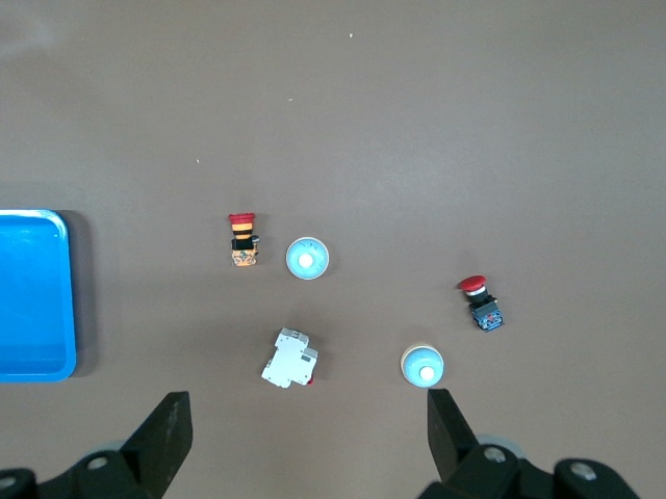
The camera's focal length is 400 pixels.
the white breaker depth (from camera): 593 millimeters.
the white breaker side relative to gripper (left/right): Left.
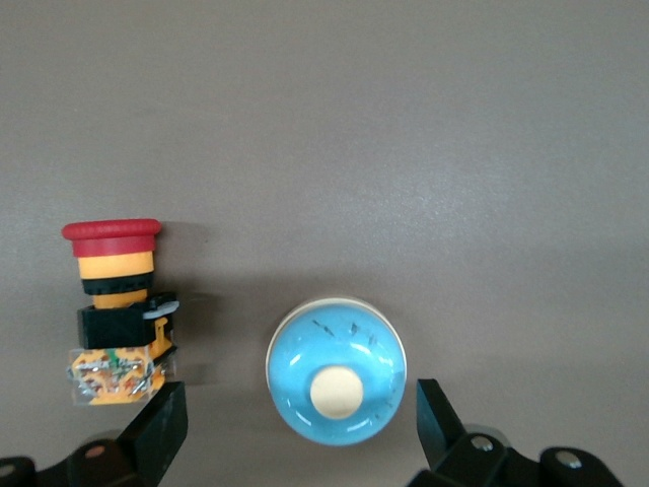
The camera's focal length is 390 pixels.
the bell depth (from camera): 151 millimeters.
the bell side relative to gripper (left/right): Right.
